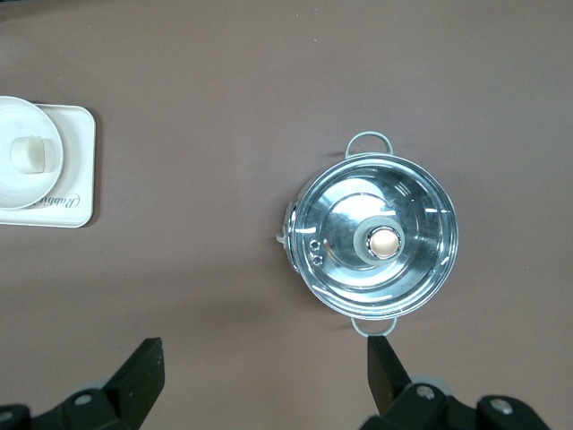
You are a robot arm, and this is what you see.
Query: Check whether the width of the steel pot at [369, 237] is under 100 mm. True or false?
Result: False
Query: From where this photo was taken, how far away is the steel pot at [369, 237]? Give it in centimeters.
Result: Roughly 46.1 cm.
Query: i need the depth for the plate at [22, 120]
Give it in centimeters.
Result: Estimated at 62.3 cm.
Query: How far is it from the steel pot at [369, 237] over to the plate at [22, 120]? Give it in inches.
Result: Looks like 25.4 in.
